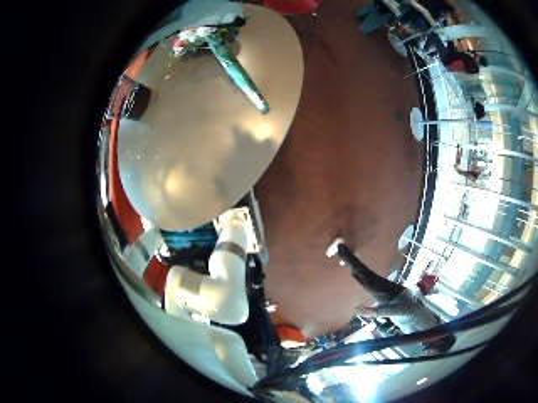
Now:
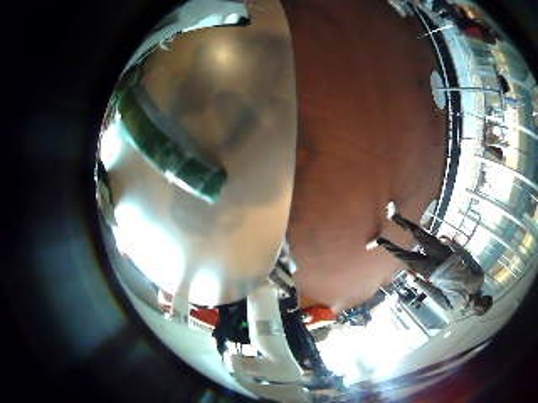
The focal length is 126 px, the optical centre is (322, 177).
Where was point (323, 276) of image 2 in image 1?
[295, 290]
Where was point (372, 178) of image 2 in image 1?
[349, 193]
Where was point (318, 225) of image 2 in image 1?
[295, 229]
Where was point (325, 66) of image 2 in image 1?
[321, 96]
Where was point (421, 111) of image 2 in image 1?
[397, 142]
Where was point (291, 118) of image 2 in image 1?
[297, 100]
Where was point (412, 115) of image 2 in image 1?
[389, 144]
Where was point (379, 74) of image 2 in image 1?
[362, 108]
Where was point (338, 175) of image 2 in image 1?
[319, 183]
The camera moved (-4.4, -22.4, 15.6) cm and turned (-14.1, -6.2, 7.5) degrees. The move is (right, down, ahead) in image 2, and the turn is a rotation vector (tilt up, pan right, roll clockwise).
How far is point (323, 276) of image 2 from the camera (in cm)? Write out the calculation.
Same point in image 1: (295, 290)
Lens distortion: too large to triangulate
Estimated depth ≈ 148.5 cm
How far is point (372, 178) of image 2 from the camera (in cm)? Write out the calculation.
Same point in image 1: (349, 193)
Lens distortion: small
Without the rotation = (349, 193) rotated by (14.1, 6.2, -7.5) degrees = (364, 157)
Parallax in y = 157 - 178 = -21 px
Pixels from centre = 157 - 177 = -20 px
Depth = (focal length × move down - pixels from centre × move ahead) / parallax = (126 × (-22.4) - (-20) × 15.6) / (-21) = (-2822.4 - (-312)) / (-21) = -2510.4 / (-21) = 119.5 cm
